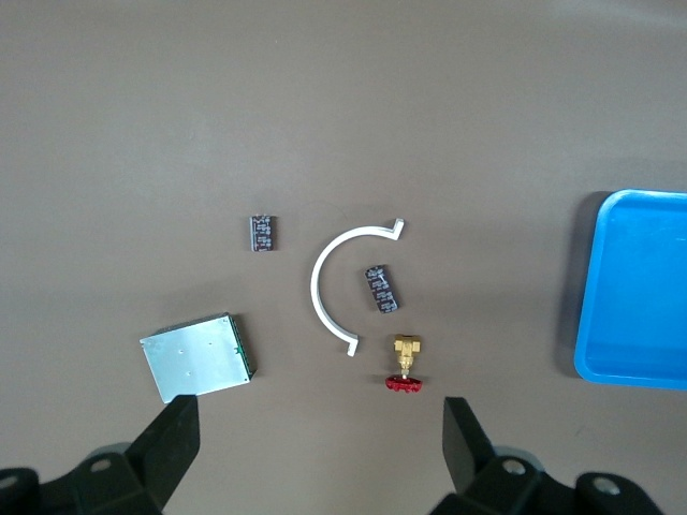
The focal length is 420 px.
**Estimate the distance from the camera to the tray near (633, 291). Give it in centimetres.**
approx. 57.2 cm

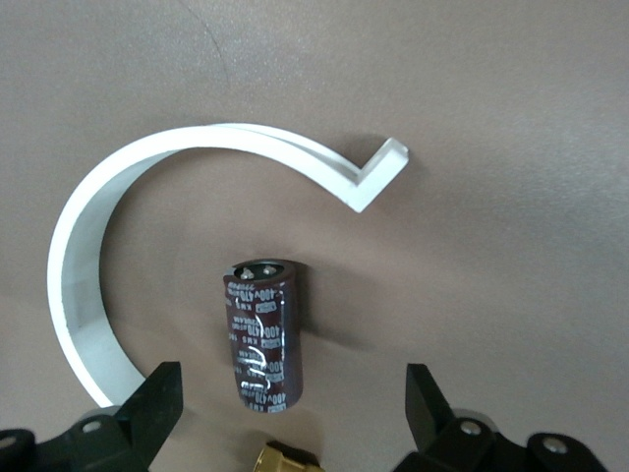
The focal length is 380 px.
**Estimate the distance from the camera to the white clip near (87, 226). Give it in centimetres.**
approx. 16.3 cm

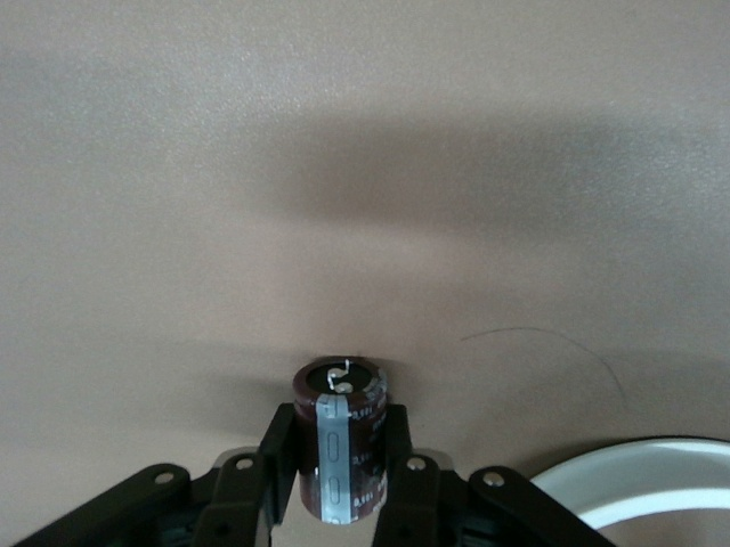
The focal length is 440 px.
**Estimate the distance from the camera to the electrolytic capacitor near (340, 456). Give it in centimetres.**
approx. 13.5 cm

